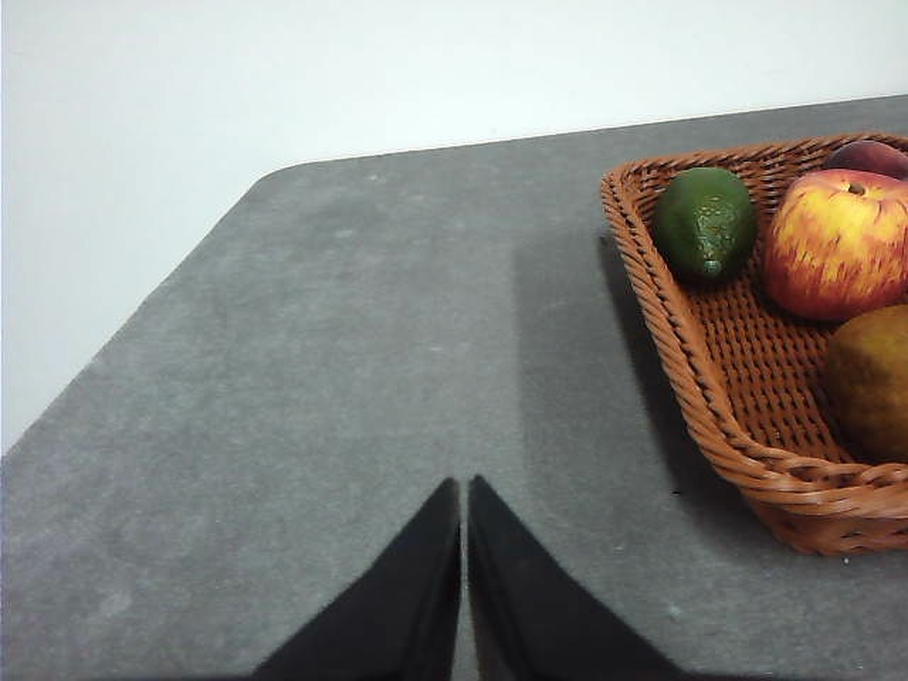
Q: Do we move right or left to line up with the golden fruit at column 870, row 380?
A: Right.
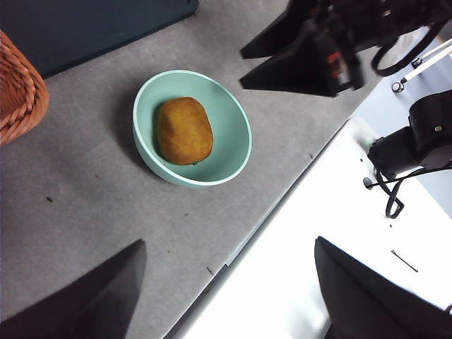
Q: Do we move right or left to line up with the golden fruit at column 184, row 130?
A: Left.
